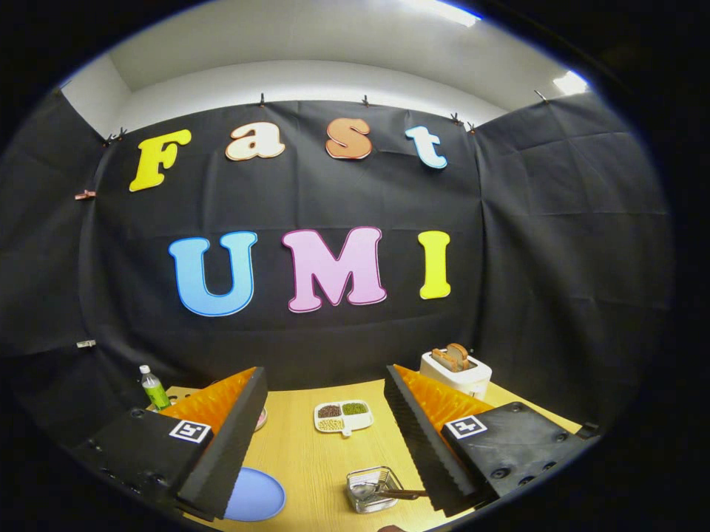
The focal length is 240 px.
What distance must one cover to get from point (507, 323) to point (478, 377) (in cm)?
53.4

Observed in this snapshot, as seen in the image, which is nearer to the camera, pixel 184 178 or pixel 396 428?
pixel 396 428

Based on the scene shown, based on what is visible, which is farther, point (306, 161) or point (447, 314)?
point (447, 314)

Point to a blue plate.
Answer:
[254, 496]

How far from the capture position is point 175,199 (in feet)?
2.056

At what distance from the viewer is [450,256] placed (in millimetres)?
889

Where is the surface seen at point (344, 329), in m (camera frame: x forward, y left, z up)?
(0.772, 0.032, -0.241)

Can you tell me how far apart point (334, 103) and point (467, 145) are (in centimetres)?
64.8

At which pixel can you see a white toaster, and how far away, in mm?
(456, 372), 491 mm

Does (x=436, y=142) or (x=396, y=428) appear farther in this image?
(x=436, y=142)

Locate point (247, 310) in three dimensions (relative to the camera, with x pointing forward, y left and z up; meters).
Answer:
(0.691, 0.334, -0.160)

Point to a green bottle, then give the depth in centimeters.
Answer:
[154,387], 40.1 centimeters

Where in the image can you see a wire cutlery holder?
(371, 489)

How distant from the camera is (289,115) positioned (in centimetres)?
72.2

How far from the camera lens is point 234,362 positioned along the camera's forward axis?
674 millimetres

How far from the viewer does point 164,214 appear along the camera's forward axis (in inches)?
24.23

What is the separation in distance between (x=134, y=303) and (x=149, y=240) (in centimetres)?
26.6

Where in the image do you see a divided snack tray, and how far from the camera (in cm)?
(343, 417), 53.8 cm

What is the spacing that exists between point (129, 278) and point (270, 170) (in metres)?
0.669

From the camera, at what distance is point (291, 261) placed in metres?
0.731

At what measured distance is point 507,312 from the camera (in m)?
0.848

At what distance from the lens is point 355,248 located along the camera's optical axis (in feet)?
2.573

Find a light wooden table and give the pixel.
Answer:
[313,458]
